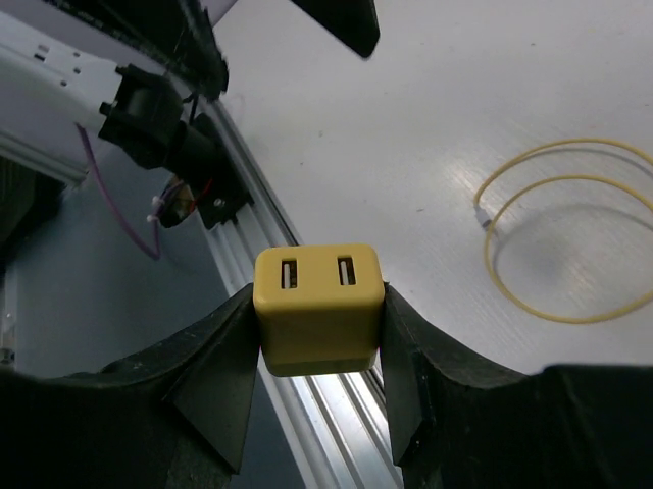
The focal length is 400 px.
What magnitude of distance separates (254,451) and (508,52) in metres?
0.429

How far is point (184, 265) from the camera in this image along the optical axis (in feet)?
1.625

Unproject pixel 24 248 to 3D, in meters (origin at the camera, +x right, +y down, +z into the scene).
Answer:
(-0.606, 0.011, 0.775)

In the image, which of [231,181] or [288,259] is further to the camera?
[231,181]

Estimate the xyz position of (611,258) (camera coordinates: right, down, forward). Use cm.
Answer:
(18.7, 1.1, 26.8)

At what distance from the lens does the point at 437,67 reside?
401 mm

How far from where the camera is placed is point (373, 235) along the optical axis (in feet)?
1.218

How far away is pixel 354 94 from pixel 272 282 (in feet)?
1.228

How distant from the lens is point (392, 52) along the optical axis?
442 mm

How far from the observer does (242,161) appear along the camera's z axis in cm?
50.9

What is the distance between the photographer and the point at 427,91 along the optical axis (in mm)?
397

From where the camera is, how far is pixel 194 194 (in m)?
0.519

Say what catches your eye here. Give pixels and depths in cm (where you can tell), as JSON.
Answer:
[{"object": "yellow cable", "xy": [571, 239]}, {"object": "yellow plug", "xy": [318, 306], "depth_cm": 11.9}]

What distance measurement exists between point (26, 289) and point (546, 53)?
859 mm

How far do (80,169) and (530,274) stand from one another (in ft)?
2.524

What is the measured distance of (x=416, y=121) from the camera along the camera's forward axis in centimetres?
39.1

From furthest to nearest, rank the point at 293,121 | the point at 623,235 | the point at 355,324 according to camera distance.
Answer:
the point at 293,121 → the point at 623,235 → the point at 355,324
